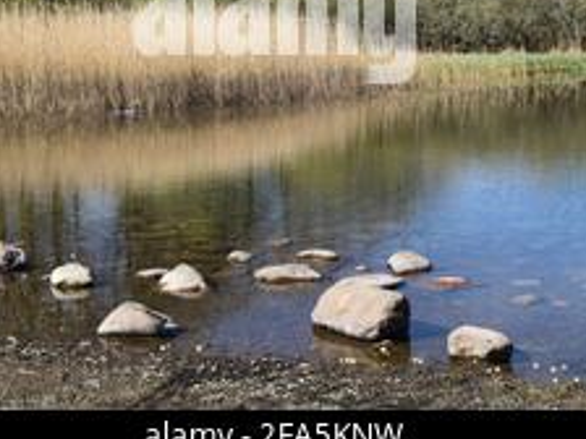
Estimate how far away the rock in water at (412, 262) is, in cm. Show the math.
Endpoints: (386, 265), (431, 261)
Physical size ~ 31.1 cm
Size in pixels = sqrt((431 - 386)**2 + (265 - 261)**2) = 45 px
Focal length ~ 1190 px
Depth = focal length * physical size / size in pixels = 1190 * 31.1 / 45 = 822.4 cm
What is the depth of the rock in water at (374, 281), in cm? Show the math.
Endpoints: (343, 278), (405, 282)
Physical size ~ 40.3 cm
Size in pixels = sqrt((405 - 343)**2 + (282 - 278)**2) = 62 px
Depth = focal length * physical size / size in pixels = 1190 * 40.3 / 62 = 773.5 cm
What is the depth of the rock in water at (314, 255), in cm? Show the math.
Endpoints: (296, 253), (340, 257)
Physical size ~ 32.6 cm
Size in pixels = sqrt((340 - 296)**2 + (257 - 253)**2) = 44 px
Depth = focal length * physical size / size in pixels = 1190 * 32.6 / 44 = 881.7 cm
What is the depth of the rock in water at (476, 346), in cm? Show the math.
Endpoints: (446, 340), (513, 347)
Physical size ~ 35.2 cm
Size in pixels = sqrt((513 - 446)**2 + (347 - 340)**2) = 67 px
Depth = focal length * physical size / size in pixels = 1190 * 35.2 / 67 = 625.2 cm
